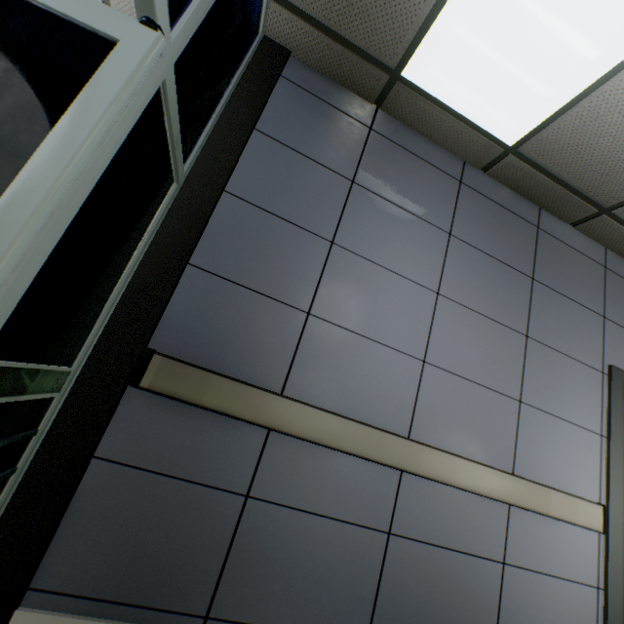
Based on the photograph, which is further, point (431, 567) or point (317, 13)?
point (317, 13)

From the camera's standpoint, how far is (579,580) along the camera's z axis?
2.02m

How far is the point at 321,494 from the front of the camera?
1.62m

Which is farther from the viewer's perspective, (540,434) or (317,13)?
(540,434)

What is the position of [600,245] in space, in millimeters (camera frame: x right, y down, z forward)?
(2615, -606, 2832)

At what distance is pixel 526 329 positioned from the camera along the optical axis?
2.32 metres

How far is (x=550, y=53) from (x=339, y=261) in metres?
1.60

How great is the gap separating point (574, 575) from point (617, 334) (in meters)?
1.87

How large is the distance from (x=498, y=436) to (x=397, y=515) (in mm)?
876

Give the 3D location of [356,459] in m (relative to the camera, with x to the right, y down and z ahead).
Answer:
(0.24, 0.81, 1.72)

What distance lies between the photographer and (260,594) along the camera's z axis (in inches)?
56.9

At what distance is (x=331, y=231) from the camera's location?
1961mm

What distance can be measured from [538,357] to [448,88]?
1975mm

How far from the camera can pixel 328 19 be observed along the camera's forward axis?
1.89 metres

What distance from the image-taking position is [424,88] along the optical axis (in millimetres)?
2076

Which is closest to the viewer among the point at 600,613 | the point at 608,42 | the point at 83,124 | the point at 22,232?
the point at 22,232

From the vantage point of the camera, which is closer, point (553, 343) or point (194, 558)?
point (194, 558)

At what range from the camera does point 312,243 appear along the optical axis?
1902mm

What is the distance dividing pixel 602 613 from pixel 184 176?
373cm

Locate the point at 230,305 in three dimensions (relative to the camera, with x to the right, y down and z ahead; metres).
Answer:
(-0.44, -0.03, 1.67)

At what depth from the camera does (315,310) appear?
1819mm

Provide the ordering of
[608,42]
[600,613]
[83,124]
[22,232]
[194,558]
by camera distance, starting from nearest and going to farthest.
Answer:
[22,232] < [83,124] < [194,558] < [608,42] < [600,613]

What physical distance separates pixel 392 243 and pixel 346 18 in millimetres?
1349
